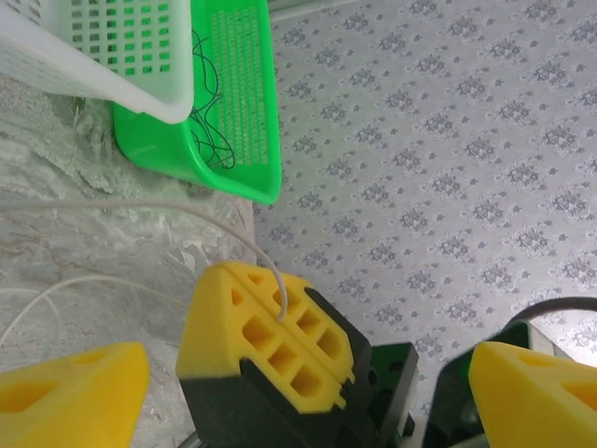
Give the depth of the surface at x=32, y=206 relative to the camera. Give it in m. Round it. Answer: Close to 0.26 m.
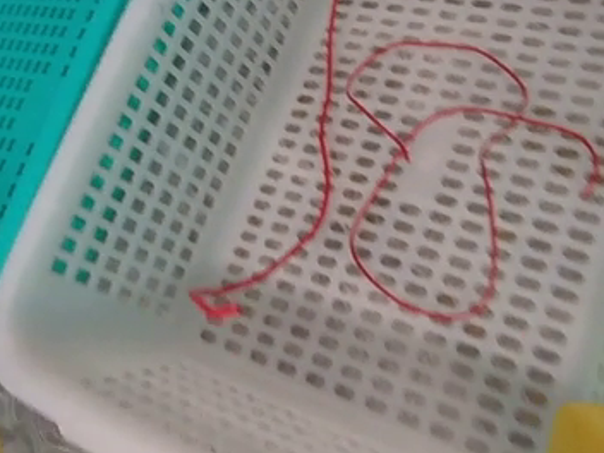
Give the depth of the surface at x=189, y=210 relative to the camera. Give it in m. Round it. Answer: Close to 0.35 m.
